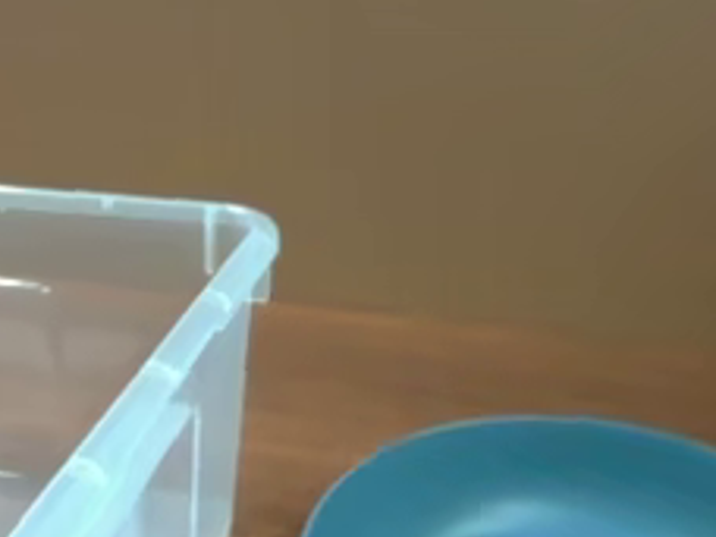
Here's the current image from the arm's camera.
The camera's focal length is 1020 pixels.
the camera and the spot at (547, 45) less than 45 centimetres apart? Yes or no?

No.

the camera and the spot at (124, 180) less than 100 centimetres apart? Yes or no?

Yes.

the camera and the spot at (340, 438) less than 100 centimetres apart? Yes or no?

Yes.

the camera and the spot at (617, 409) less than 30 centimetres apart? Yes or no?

No.

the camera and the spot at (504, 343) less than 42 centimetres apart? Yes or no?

No.

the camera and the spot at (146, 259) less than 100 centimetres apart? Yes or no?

Yes.

